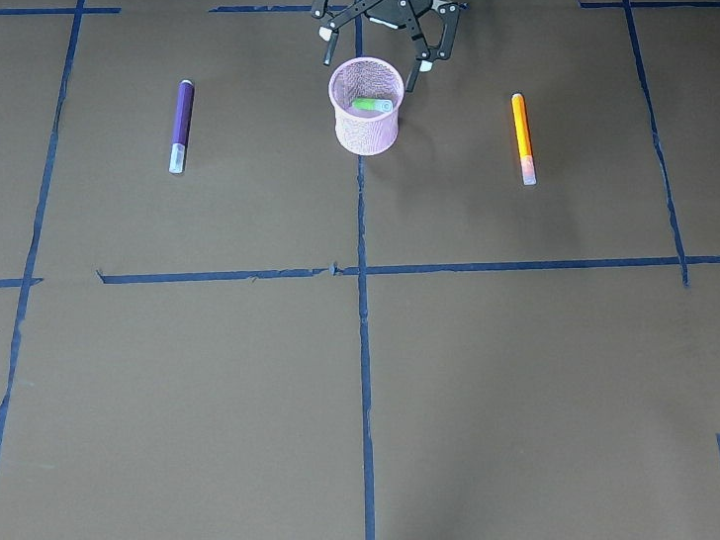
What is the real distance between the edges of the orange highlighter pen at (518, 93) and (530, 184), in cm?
13.3
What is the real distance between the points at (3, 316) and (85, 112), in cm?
27.8
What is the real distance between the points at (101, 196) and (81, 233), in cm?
5.3
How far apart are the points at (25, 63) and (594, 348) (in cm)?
83.6
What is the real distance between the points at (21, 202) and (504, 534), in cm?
69.3
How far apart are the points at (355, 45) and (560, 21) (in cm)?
30.5
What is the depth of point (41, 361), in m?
0.777
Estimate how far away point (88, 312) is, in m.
0.802
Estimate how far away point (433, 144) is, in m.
0.909
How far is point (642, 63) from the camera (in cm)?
97.8
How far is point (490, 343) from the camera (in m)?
0.807
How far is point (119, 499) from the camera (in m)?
0.723
